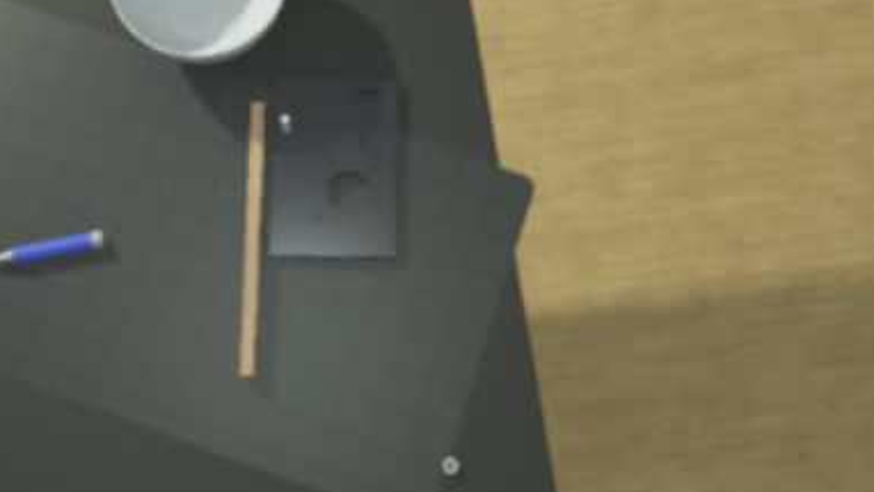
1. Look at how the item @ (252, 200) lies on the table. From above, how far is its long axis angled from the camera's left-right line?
~90 degrees
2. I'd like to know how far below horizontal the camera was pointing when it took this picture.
~78 degrees
